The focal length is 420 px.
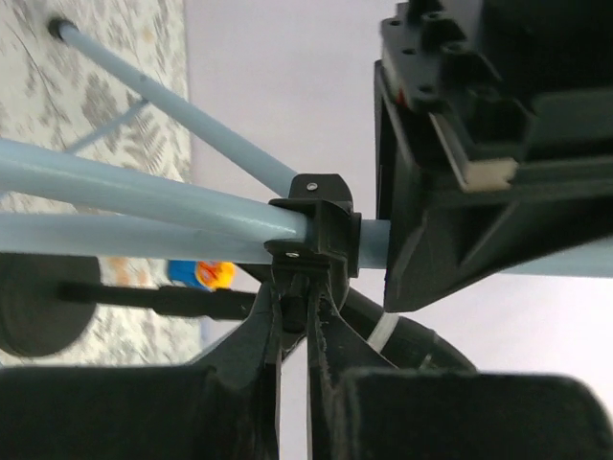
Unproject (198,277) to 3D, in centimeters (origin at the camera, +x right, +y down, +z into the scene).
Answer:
(-14.0, 6.1, 53.3)

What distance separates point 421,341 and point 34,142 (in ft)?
1.071

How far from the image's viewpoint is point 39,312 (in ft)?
1.026

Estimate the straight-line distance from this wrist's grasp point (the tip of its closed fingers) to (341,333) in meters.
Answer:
0.060

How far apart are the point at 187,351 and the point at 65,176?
1.737 feet

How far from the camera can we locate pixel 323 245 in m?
0.133

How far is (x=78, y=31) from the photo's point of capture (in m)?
0.331

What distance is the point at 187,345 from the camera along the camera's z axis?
0.588m

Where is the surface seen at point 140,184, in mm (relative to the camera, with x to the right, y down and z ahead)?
(-47, -13, 115)

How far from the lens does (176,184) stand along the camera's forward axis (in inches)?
4.74

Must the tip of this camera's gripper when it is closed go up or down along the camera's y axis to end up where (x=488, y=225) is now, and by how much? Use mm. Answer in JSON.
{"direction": "up", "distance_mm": 21}

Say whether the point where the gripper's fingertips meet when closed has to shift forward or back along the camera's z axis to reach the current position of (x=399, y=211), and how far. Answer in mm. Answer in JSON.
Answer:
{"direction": "back", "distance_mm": 34}

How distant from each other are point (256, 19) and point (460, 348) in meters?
0.525

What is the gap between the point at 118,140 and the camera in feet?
1.388

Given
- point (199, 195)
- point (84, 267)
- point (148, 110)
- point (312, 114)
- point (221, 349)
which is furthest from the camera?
point (312, 114)

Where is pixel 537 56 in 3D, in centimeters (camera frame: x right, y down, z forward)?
(4.6, -3.5, 8.3)

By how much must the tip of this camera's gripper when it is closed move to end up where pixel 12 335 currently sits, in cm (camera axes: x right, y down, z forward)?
(-21.2, 5.8, 14.7)

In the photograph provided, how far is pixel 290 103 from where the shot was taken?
21.84 inches

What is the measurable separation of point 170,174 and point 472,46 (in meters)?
0.484

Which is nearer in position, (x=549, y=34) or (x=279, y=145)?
(x=549, y=34)

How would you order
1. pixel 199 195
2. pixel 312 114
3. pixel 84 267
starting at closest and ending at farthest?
pixel 199 195 → pixel 84 267 → pixel 312 114

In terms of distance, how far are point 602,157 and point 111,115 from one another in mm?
428

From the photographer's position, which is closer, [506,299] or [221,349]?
[221,349]

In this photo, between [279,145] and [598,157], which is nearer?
[598,157]

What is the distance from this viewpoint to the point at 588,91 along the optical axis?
72mm

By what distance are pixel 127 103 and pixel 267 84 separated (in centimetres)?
19.3

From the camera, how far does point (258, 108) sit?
56.5cm
